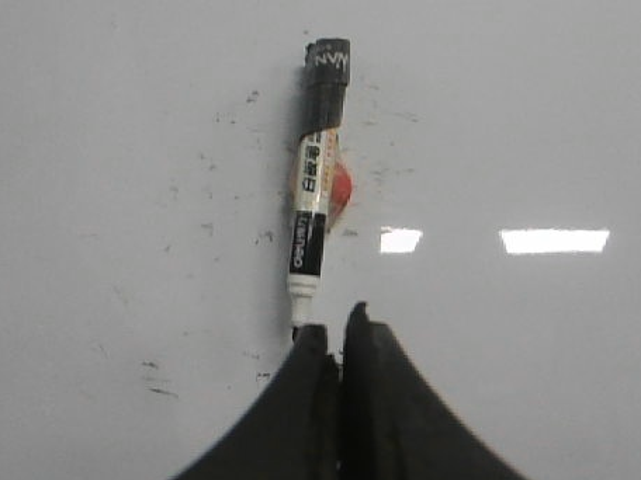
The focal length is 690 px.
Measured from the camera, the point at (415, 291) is 33 centimeters away.
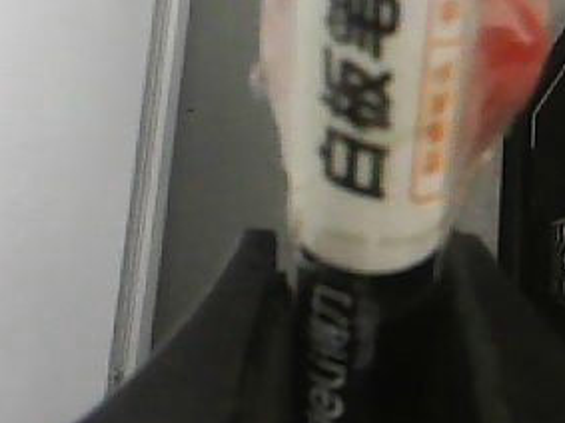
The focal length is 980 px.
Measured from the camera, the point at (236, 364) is 9 centimeters away.
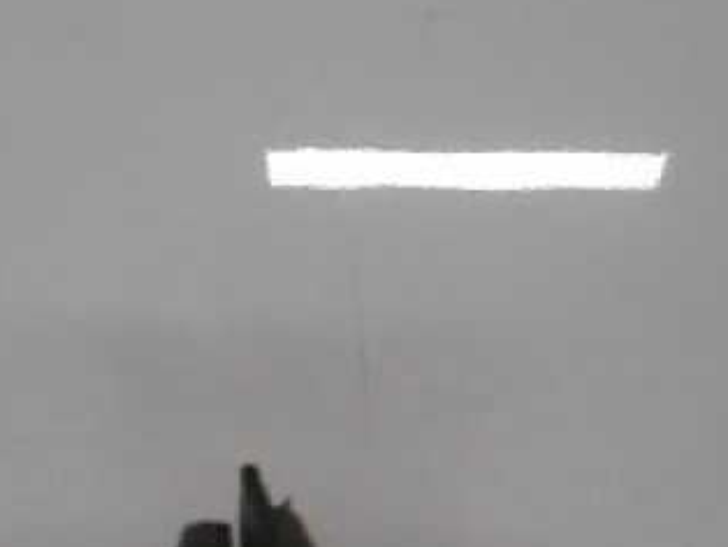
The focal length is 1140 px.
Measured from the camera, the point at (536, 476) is 32 centimeters away.
